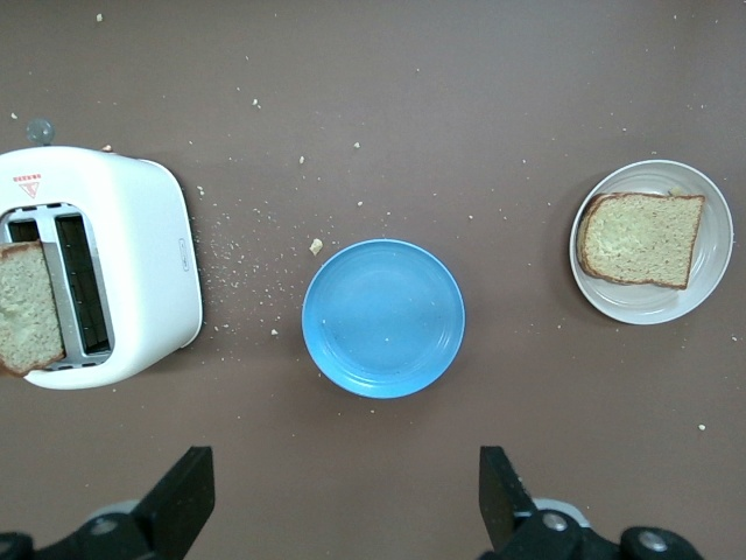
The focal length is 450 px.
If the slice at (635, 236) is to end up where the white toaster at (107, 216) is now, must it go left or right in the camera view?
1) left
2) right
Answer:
1
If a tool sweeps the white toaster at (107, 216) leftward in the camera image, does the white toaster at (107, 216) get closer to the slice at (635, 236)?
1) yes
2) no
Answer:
2
